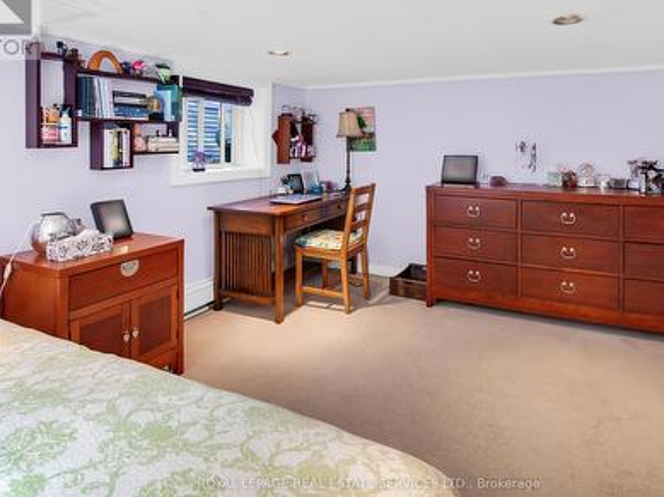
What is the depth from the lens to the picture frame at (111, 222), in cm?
295.9
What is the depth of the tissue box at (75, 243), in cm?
247.4
